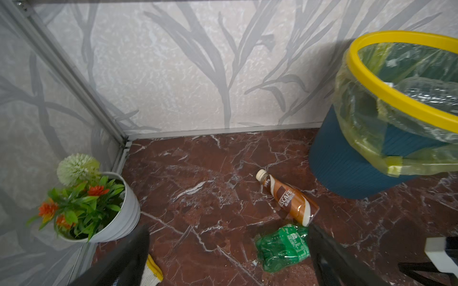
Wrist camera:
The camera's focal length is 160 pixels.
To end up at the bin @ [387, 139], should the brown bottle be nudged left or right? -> right
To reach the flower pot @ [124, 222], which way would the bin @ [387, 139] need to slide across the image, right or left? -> left
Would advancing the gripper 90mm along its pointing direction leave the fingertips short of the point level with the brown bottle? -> yes
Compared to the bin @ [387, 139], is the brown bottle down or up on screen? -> down
